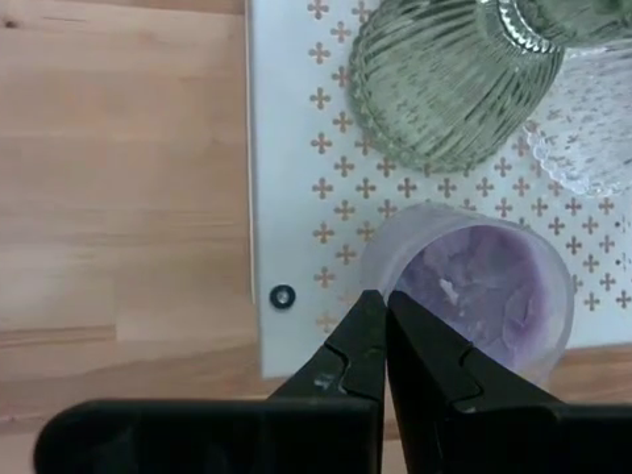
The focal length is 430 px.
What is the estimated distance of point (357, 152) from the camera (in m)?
0.163

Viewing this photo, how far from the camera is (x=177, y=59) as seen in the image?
30.2 cm

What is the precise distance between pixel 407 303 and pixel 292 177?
0.080m

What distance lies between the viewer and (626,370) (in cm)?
37.3

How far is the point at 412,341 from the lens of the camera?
0.242ft

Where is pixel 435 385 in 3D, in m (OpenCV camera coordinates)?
(0.017, 0.021, 0.060)

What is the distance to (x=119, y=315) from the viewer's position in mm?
301

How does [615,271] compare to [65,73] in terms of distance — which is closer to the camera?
[615,271]

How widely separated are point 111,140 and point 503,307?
0.275m

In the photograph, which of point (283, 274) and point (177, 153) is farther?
point (177, 153)

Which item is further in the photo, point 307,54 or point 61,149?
point 61,149

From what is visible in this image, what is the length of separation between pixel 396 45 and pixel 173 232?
0.681 ft

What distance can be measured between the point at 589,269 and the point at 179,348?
260mm

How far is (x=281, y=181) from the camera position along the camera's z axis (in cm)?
15.7

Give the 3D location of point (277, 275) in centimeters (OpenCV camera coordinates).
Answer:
(-1.4, 1.4, 15.7)

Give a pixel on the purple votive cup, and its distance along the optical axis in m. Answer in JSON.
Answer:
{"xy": [483, 296], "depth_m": 0.122}

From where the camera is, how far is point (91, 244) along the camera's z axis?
0.973 ft

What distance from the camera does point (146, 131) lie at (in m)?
0.300
